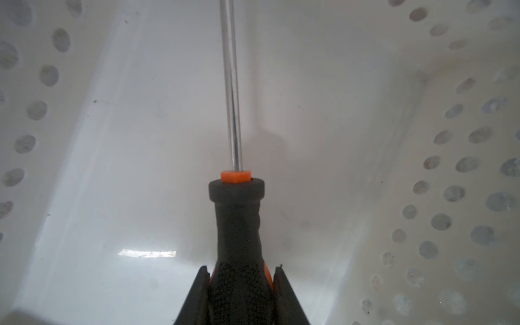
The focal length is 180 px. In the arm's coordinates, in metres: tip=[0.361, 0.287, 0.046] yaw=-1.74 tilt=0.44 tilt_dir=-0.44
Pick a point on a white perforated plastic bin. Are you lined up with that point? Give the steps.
White perforated plastic bin: at (380, 87)
Going straight down, the gripper lands at: (264, 272)
Offset right in the picture ≈ 0.075 m
Offset up in the picture ≈ 0.098 m
Picture right, in the arm's axes = (cos(yaw), sin(yaw)) = (cos(-1.74), sin(-1.74)) = (-0.168, -0.986)
Picture up, in the arm's axes = (-sin(yaw), cos(yaw)) = (0.986, -0.168)
Move = offset right × picture right + offset up × picture up = 0.075 × (-0.168, -0.986) + 0.098 × (0.986, -0.168) = (0.084, -0.090) m
Target = tip + move = (0.361, 0.287) + (0.084, -0.090) = (0.445, 0.197) m
Distance to move = √(0.084² + (-0.090)²) = 0.123 m
Lined up (within 0.02 m)? 0.123 ≥ 0.02, so no
